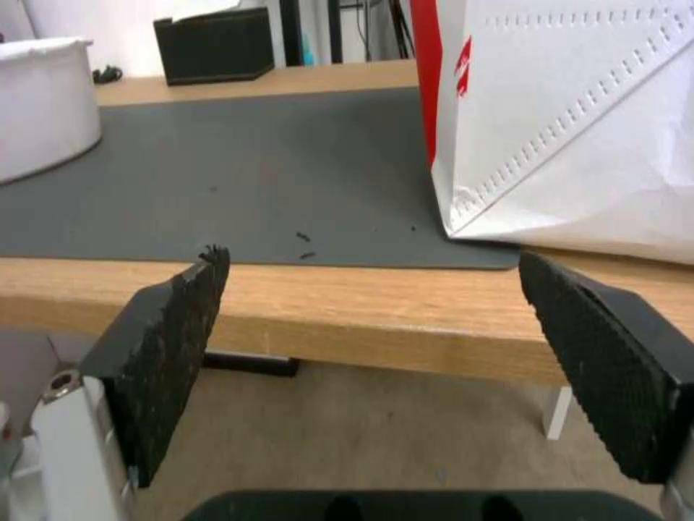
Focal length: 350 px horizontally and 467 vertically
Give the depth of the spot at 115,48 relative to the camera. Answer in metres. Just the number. 0.872
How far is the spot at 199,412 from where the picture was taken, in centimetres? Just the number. 119.6
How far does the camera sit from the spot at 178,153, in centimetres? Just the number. 42.7
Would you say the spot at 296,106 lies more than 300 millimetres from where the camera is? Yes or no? yes
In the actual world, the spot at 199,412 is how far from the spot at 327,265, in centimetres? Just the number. 114.1
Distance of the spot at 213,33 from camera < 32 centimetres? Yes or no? no
